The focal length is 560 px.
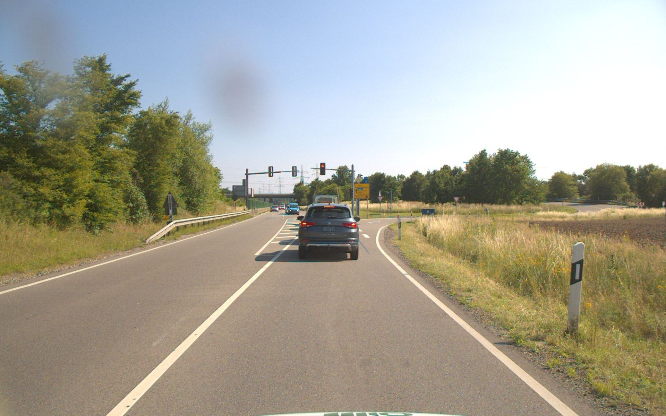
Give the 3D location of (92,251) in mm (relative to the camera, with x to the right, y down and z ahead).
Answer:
(-7360, 1338, 16743)

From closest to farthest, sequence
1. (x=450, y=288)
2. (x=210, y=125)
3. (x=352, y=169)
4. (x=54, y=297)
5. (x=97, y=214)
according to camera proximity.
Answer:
(x=54, y=297), (x=450, y=288), (x=97, y=214), (x=210, y=125), (x=352, y=169)

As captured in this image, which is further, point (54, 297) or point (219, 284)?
point (219, 284)

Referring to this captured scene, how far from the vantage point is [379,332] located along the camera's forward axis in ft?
22.0

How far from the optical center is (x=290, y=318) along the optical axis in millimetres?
7618

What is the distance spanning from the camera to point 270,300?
9.09m

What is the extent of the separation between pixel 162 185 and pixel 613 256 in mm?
27985

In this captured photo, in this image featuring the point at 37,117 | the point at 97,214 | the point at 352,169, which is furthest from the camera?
the point at 352,169

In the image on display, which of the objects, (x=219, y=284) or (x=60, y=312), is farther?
(x=219, y=284)

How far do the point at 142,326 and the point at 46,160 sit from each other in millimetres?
16960

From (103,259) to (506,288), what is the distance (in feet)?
36.0

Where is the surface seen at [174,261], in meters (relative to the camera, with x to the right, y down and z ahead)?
(-4.40, 1.47, 15.08)

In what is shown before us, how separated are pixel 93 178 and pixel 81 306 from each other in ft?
50.5

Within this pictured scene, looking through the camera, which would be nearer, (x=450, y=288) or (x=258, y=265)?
(x=450, y=288)

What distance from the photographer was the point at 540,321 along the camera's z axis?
7.32 metres

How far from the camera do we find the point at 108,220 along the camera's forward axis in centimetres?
2395

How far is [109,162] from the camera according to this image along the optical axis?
25.1m

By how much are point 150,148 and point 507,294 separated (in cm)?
2768

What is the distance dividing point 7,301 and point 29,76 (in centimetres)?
1524

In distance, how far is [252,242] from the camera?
77.0 ft

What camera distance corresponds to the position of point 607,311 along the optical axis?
8536mm

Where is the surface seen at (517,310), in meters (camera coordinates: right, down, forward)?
(2.63, 1.49, 8.25)

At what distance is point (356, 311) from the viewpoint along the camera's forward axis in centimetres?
823
